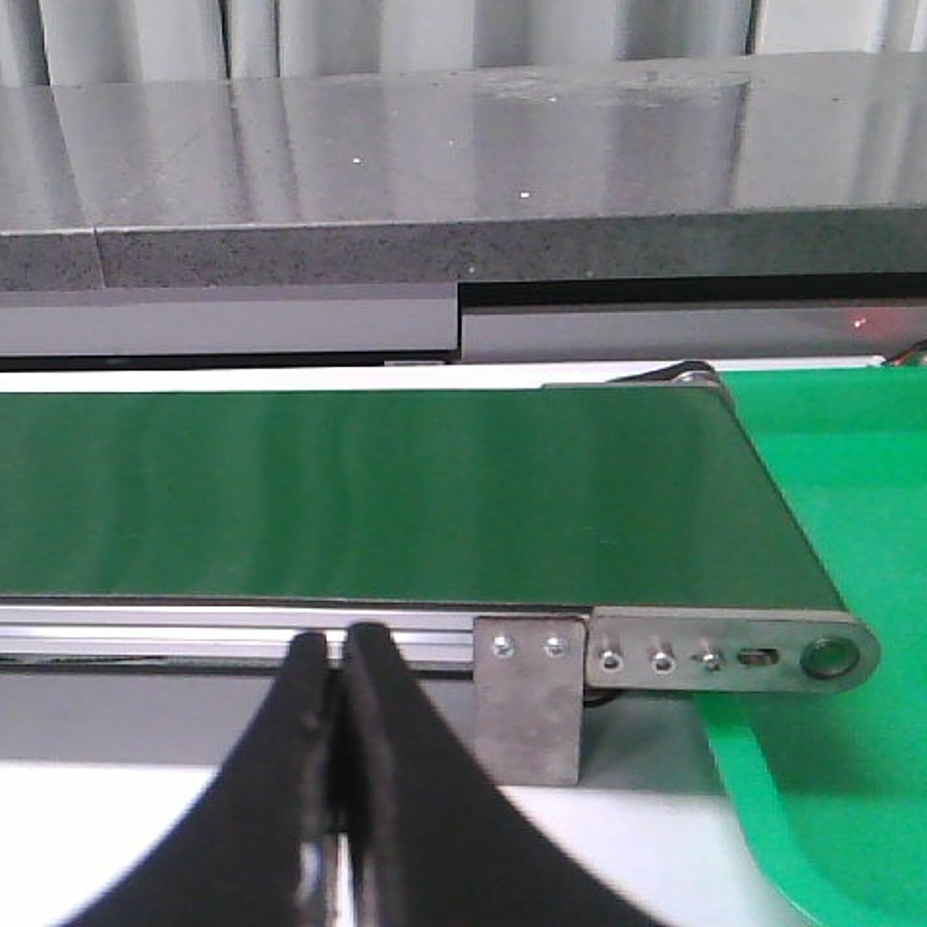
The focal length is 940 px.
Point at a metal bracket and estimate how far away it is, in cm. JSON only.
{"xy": [528, 657], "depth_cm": 28.7}
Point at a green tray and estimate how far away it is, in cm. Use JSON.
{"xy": [842, 783], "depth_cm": 30.1}
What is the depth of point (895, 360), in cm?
55.8
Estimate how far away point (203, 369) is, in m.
0.620
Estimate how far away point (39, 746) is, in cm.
34.8
